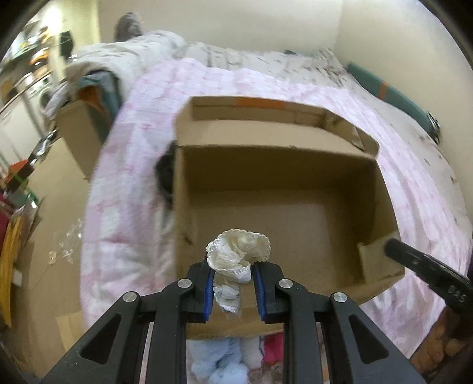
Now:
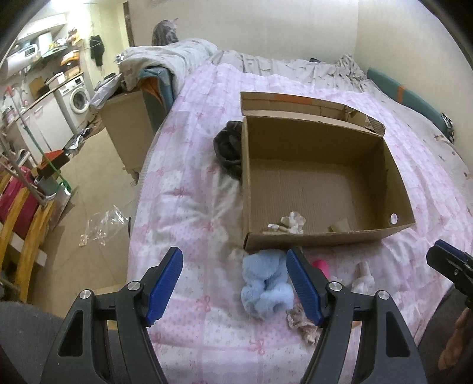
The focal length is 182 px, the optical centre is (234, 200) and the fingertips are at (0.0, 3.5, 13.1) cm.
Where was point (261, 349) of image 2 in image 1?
out of view
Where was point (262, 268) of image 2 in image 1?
[209, 353]
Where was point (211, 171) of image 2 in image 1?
[153, 208]
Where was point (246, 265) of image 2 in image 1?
[191, 349]
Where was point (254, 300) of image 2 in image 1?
[205, 377]
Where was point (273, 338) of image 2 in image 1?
out of view
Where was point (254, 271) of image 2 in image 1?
[200, 356]
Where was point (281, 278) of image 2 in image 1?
[233, 358]
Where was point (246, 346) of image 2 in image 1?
out of view
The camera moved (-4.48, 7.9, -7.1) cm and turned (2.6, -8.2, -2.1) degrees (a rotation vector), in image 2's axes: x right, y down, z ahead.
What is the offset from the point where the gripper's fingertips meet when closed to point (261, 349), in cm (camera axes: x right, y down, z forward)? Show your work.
In image 1: out of view, so can't triangulate
Depth by eye ≈ 16.2 cm
Right of the camera ≈ 3.2 cm
Down from the camera ≈ 17.9 cm
From the fingertips = (right, down, depth) − fingertips = (3.2, 17.9, 16.2) − (0.0, 3.5, 13.1) = (3.2, 14.4, 3.1) cm
Is that point where the fingertips would close? no
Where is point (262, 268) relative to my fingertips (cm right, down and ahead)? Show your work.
In image 1: (209, 353)
Lens distortion: too large to triangulate
Depth by eye ≈ 20.2 cm
Right of the camera ≈ 3.3 cm
Down from the camera ≈ 8.0 cm
From the fingertips = (right, down, depth) − fingertips = (3.3, 8.0, 20.2) − (0.0, 3.5, 13.1) = (3.3, 4.5, 7.1) cm
Is that point where the fingertips would close? no
